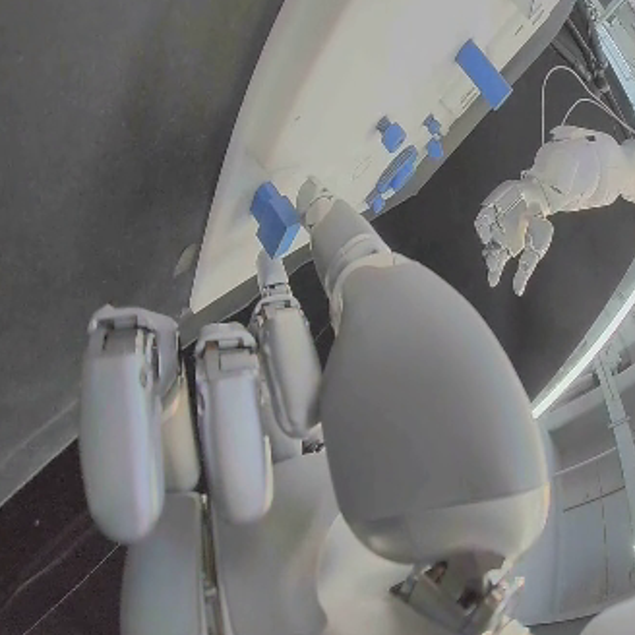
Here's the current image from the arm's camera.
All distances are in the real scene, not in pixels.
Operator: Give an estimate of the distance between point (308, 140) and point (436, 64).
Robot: About 9.1 cm
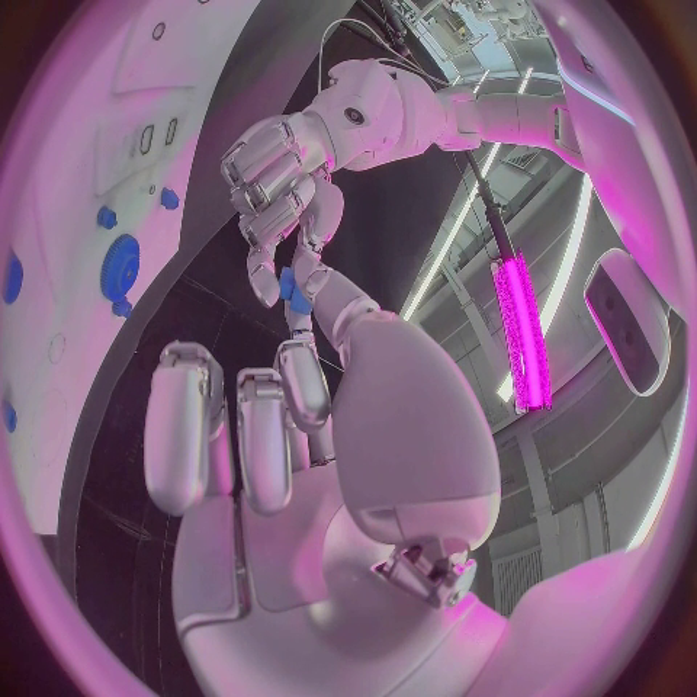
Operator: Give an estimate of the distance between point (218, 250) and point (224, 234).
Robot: About 6.2 cm
